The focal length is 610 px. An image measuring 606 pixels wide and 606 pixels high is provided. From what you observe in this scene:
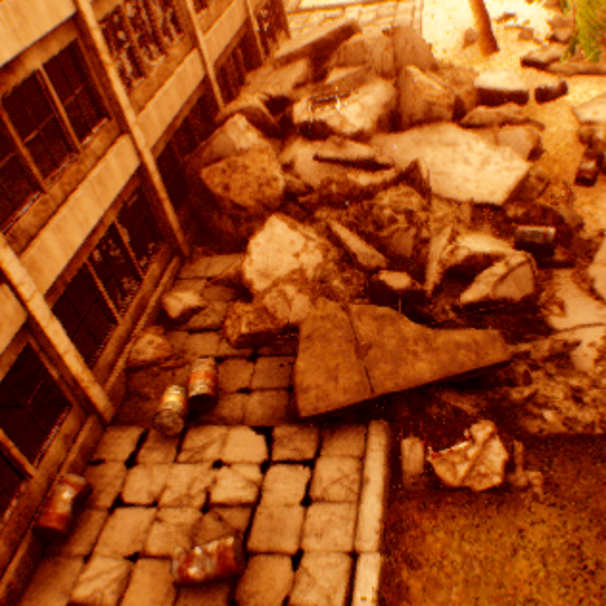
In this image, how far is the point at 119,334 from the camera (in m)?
12.7

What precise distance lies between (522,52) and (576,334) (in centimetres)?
1417

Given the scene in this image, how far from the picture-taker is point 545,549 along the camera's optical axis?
8.28 m

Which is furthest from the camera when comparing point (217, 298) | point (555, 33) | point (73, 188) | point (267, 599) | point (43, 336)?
point (555, 33)

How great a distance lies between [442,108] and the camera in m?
16.7

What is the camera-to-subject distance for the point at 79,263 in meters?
11.7

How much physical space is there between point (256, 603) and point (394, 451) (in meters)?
3.23

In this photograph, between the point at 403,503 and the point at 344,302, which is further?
the point at 344,302

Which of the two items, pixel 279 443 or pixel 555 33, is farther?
pixel 555 33

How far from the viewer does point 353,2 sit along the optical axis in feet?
98.4

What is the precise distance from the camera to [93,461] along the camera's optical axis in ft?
36.6

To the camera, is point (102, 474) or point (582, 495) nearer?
point (582, 495)

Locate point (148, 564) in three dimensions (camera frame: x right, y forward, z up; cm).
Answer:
(-228, 927, -397)

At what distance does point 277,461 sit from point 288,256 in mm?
4775

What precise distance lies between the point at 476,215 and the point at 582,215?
9.12 ft

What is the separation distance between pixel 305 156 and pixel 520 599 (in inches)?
451

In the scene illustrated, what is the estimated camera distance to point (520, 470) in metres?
9.04

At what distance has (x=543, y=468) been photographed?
31.8ft

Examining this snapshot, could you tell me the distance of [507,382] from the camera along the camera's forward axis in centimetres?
1086

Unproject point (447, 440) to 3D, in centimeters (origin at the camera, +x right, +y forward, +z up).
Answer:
(247, 1003, -233)

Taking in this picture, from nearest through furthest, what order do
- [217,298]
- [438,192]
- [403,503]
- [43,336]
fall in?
[403,503] → [43,336] → [217,298] → [438,192]

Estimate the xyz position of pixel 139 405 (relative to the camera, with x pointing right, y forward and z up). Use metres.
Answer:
(-3.15, 12.26, -2.05)

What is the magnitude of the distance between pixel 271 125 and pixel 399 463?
1066 cm
